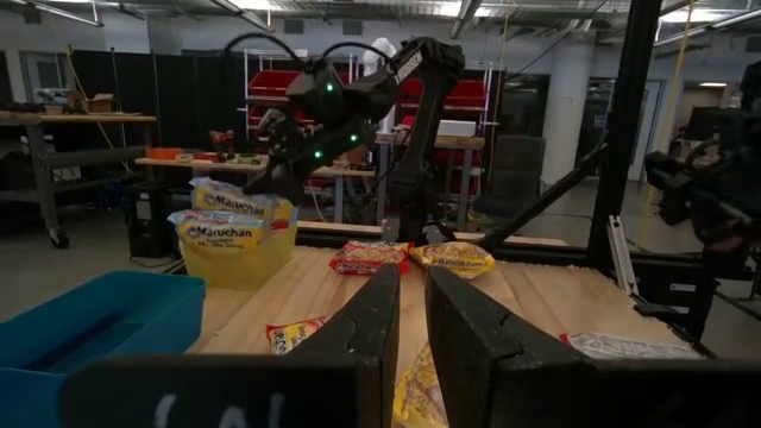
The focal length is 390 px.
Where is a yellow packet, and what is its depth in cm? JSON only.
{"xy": [464, 257], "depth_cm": 64.7}
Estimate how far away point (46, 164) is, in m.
3.074
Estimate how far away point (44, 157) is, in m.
3.061
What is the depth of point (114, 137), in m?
3.727
